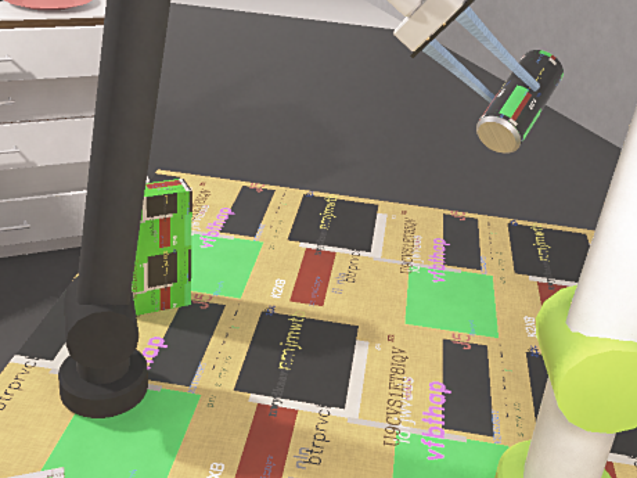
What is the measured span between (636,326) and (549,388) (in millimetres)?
119

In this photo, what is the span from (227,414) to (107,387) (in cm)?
14.0

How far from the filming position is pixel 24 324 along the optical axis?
215.2 centimetres

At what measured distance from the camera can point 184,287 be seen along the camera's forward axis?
108.5 cm

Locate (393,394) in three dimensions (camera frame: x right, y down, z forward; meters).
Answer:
(0.092, 0.189, 0.983)

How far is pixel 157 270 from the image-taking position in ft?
3.450

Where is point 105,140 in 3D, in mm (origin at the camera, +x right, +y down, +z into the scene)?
(-206, -95, 764)

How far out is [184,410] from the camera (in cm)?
92.9

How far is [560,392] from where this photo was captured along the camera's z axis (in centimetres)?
71.3

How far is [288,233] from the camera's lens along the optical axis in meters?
1.293

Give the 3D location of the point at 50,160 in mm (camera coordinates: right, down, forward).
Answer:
(-784, -231, 2309)

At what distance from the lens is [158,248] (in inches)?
40.76

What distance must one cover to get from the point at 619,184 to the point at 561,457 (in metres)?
0.284

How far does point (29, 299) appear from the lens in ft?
7.377

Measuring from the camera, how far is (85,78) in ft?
7.304
